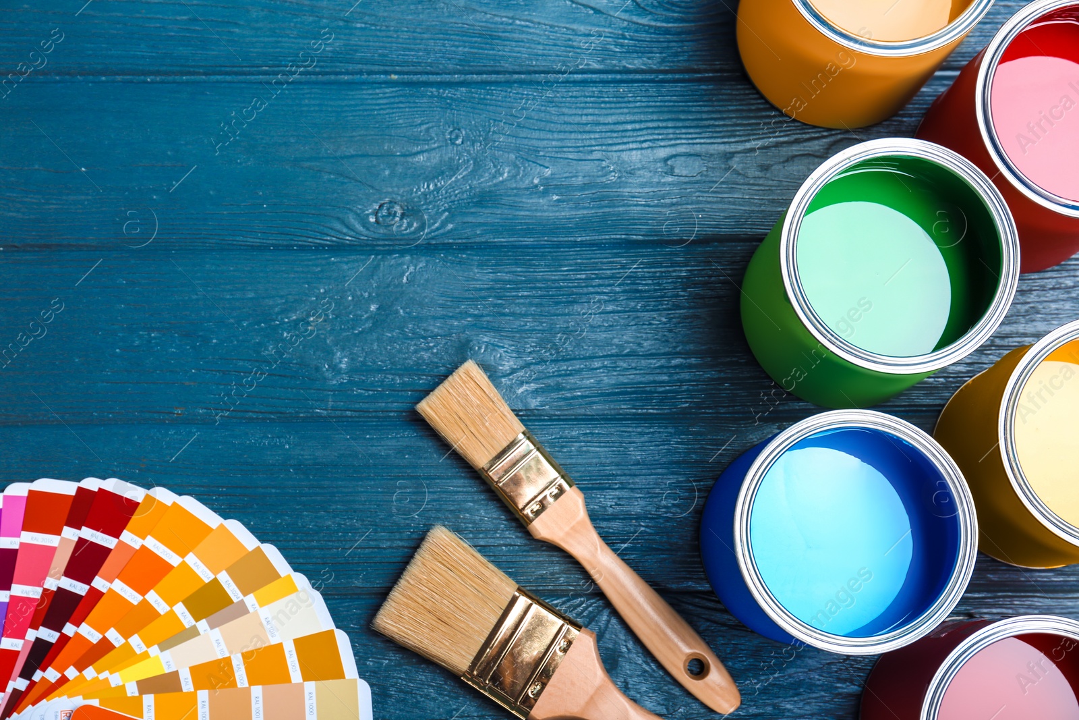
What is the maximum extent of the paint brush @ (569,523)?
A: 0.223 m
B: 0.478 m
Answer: A: 0.223 m
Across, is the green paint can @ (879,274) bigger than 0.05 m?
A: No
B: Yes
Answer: B: Yes
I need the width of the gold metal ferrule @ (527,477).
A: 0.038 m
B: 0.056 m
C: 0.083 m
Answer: A: 0.038 m
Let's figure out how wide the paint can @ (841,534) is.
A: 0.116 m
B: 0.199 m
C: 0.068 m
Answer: A: 0.116 m
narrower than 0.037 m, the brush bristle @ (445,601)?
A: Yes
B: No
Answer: B: No
